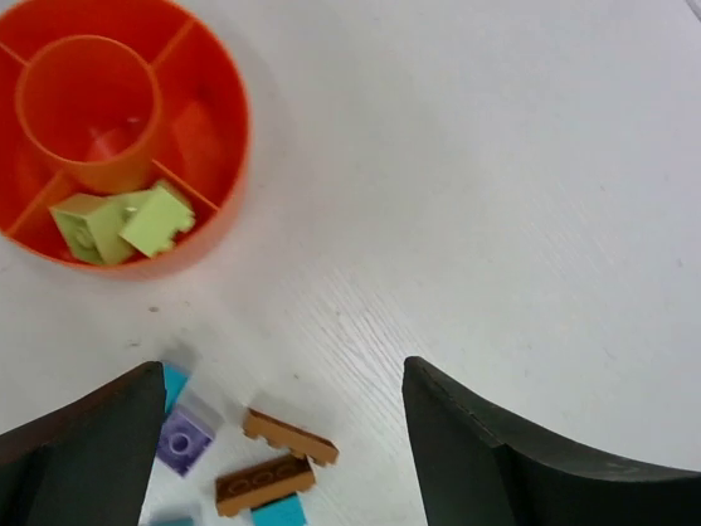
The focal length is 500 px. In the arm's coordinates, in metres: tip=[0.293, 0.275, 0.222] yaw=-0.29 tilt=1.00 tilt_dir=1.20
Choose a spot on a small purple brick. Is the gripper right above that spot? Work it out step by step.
Small purple brick: at (188, 437)
Going straight down, the gripper lands at: (258, 368)
Offset right in the picture ≈ -0.045 m
Offset up in the picture ≈ -0.043 m
Picture right, in the arm's axes = (cos(yaw), sin(yaw)) = (cos(-0.29), sin(-0.29)) = (0.958, -0.286)
Picture up, in the arm's axes = (-sin(yaw), cos(yaw)) = (0.286, 0.958)
Move = offset right · picture right + offset up · picture up = -0.045 · (0.958, -0.286) + (-0.043) · (0.286, 0.958) = (-0.055, -0.028) m
Target = tip + move = (0.293, 0.275) + (-0.055, -0.028) = (0.238, 0.247) m
Length of the move = √((-0.055)² + (-0.028)²) = 0.062 m
Lined up (within 0.02 m)? 0.062 ≥ 0.02, so no
